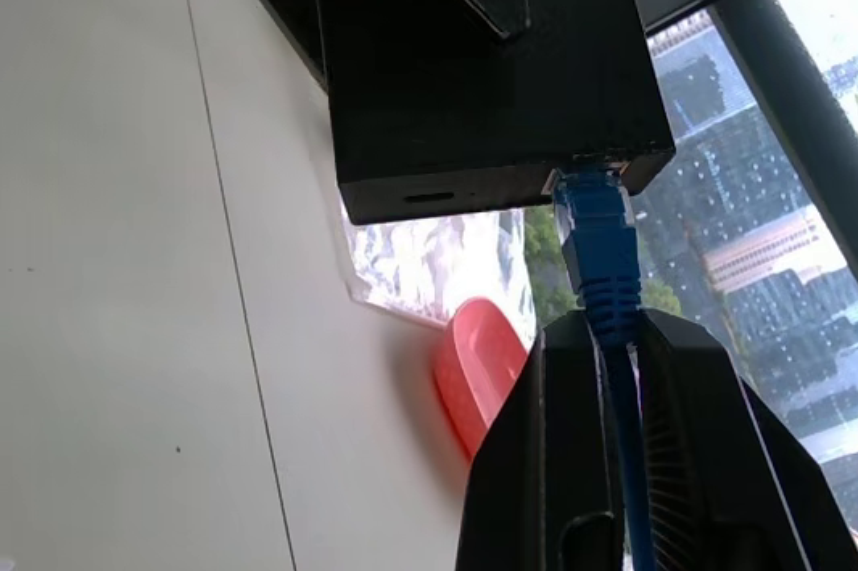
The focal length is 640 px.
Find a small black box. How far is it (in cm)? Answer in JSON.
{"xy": [456, 121], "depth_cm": 10.9}
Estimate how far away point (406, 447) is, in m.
0.387
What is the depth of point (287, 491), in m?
0.276
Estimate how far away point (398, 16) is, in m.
0.109
